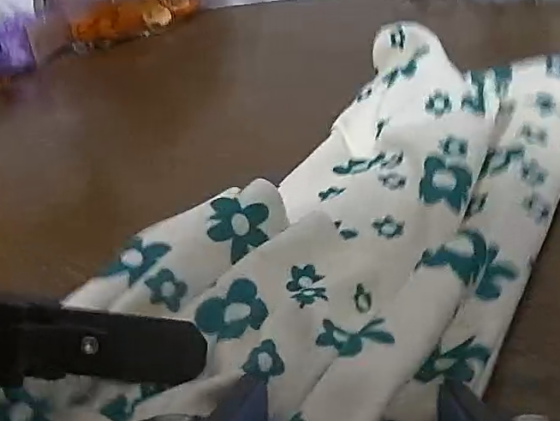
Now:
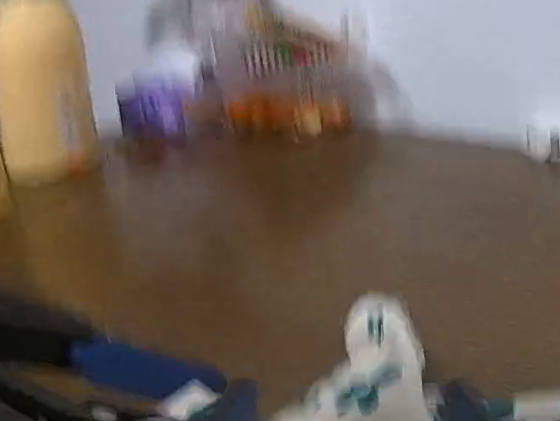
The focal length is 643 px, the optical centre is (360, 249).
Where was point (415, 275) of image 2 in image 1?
[291, 138]
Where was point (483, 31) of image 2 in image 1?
out of view
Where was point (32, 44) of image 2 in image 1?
out of view
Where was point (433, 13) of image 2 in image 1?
out of view
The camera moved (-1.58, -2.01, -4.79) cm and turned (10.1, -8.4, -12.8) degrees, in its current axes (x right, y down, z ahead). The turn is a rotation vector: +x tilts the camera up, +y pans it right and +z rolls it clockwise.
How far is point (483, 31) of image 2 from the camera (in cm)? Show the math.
Same point in image 1: out of view, so can't triangulate
Estimated depth ≈ 84.9 cm
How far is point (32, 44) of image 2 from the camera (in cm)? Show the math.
Same point in image 1: out of view, so can't triangulate
Estimated depth ≈ 78.2 cm
